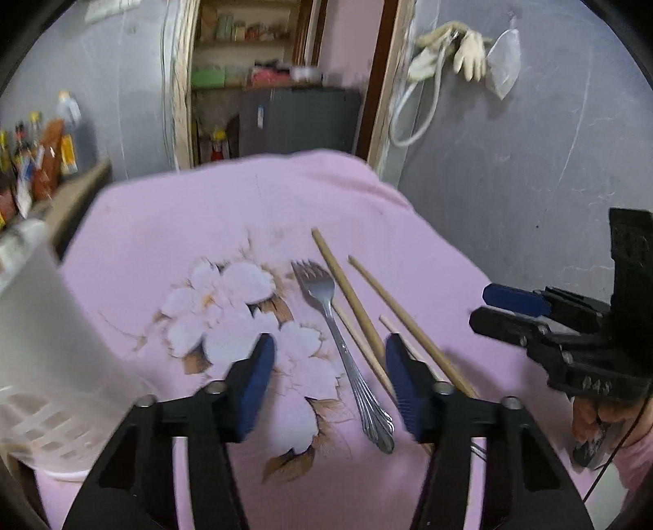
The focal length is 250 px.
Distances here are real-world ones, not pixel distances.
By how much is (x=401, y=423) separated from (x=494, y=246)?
2.495 ft

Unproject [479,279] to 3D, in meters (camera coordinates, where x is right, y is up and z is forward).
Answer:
(0.171, -0.005, 0.245)

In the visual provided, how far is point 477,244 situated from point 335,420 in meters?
0.813

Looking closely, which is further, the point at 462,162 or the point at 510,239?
the point at 462,162

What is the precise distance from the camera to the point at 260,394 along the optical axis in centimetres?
8.9

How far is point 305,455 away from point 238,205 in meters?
0.270

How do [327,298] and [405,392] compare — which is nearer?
[405,392]

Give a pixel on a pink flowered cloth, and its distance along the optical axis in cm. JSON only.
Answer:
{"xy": [245, 228], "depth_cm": 25.3}

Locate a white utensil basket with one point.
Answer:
[45,355]

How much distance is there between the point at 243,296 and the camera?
19.0 cm

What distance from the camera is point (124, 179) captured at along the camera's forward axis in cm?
50.1

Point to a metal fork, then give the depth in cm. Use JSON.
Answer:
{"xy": [341, 347], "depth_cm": 17.2}

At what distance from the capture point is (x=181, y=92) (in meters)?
0.445

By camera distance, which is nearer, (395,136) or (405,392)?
(405,392)

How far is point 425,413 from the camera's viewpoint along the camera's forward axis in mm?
66

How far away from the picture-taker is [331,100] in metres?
0.991

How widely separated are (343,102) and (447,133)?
58.6cm

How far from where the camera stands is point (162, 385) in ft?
0.408

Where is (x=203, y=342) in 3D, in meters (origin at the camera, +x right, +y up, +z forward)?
(-0.086, -0.046, 0.154)

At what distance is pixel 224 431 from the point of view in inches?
2.38
